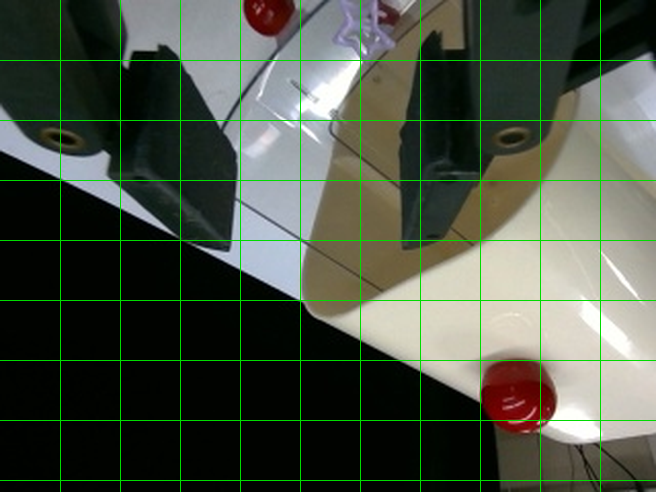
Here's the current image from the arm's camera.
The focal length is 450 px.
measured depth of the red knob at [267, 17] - 14.6 cm
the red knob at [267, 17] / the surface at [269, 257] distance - 36.5 cm
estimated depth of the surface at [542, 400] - 14.5 cm
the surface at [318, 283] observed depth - 19.6 cm
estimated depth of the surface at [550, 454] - 145.7 cm
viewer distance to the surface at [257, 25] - 14.9 cm
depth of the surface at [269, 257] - 49.8 cm
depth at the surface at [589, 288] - 12.9 cm
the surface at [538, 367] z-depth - 15.2 cm
